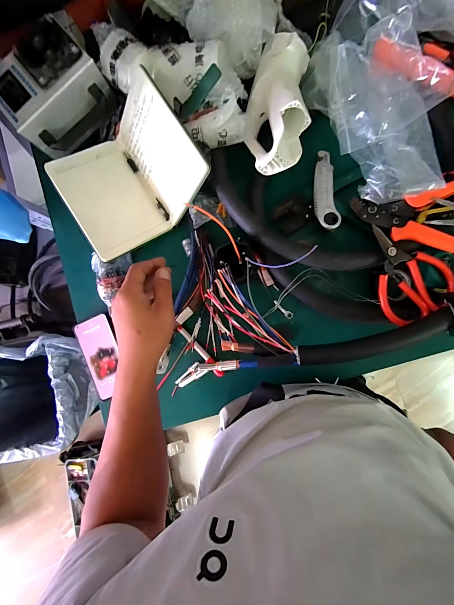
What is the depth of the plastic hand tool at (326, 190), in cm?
47.5
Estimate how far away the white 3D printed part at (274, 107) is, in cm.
45.8
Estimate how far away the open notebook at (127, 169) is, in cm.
48.1
